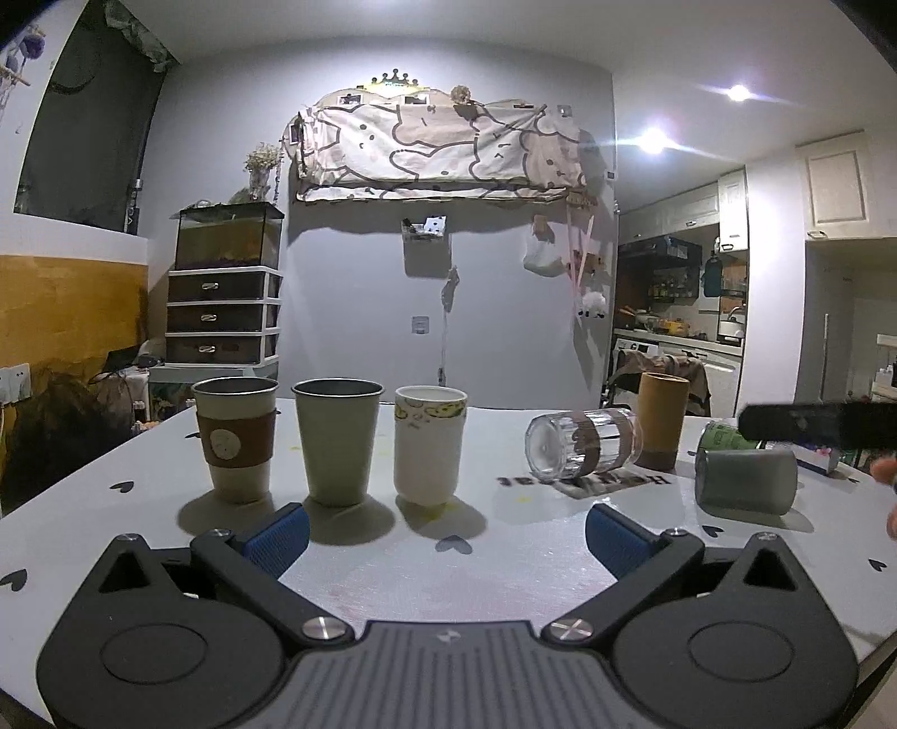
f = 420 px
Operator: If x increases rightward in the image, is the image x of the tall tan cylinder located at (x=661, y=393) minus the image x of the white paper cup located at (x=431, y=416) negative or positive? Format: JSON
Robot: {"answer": "positive"}
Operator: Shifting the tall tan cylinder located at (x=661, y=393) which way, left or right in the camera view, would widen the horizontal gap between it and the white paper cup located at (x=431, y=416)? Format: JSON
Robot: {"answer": "right"}
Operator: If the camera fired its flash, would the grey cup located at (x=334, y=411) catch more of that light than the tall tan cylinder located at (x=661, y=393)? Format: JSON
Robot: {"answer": "yes"}
